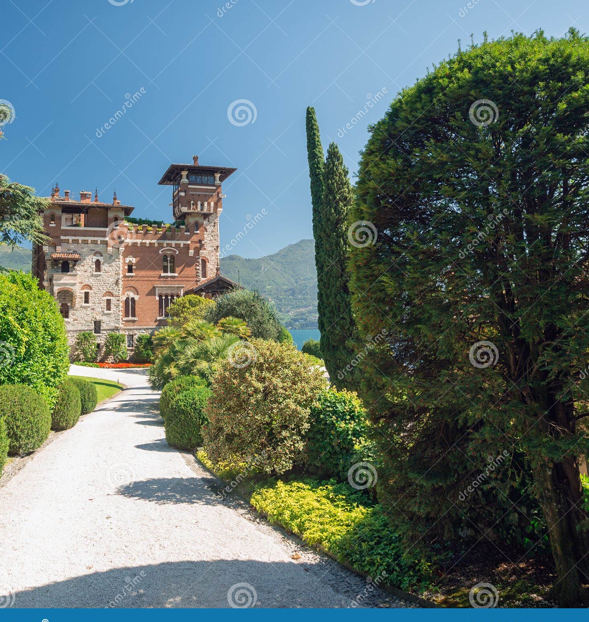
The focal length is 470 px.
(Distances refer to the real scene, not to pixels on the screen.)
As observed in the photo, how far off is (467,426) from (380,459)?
1031 mm

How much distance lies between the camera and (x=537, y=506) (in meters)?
5.58

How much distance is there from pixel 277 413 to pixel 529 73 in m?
7.27

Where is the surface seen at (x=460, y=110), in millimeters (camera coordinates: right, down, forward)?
(1732, -2090, 4886)

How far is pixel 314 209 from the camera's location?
18308 millimetres

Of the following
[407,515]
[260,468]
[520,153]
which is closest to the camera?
[520,153]

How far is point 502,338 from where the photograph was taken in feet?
15.4

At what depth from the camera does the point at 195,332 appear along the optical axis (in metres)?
21.8

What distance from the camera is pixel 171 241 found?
47.1m

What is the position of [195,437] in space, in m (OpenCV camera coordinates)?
(-2.79, 3.58, 13.49)

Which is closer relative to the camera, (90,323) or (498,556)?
(498,556)

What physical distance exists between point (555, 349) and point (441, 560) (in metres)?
3.00

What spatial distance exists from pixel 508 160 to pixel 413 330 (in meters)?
1.87

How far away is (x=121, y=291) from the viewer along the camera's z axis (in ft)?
149

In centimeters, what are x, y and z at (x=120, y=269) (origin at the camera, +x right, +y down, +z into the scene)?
(-1654, -394, 4530)

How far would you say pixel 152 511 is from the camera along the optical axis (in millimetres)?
8496

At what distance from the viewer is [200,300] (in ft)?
130

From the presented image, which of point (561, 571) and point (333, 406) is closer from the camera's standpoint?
point (561, 571)

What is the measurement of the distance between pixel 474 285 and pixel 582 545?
9.07 feet

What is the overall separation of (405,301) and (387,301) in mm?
215

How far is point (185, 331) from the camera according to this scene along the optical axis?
75.3 feet

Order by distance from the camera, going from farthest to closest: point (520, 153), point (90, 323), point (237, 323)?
point (90, 323)
point (237, 323)
point (520, 153)

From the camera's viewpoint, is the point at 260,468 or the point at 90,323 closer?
the point at 260,468
